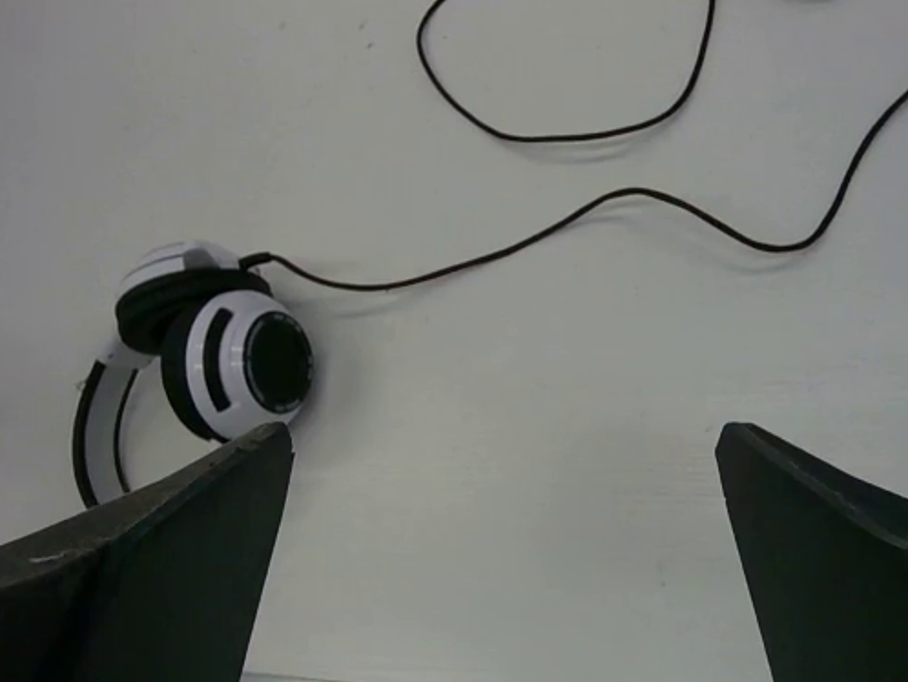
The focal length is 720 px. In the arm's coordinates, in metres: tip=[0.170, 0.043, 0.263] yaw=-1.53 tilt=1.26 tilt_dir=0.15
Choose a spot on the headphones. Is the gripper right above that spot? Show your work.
Headphones: at (232, 363)
Going straight down, the gripper lands at: (670, 549)
Offset right in the picture ≈ -0.233 m
Offset up in the picture ≈ 0.107 m
Picture right, in the arm's axes = (cos(yaw), sin(yaw)) = (cos(-1.53), sin(-1.53)) = (0.041, -0.999)
Picture up, in the arm's axes = (-sin(yaw), cos(yaw)) = (0.999, 0.041)
Move = offset right · picture right + offset up · picture up = -0.233 · (0.041, -0.999) + 0.107 · (0.999, 0.041) = (0.097, 0.237) m
Target = tip + move = (0.170, 0.043) + (0.097, 0.237) = (0.267, 0.280) m
Length of the move = √(0.097² + 0.237²) = 0.256 m
Lined up (within 0.02 m)? 0.256 ≥ 0.02, so no
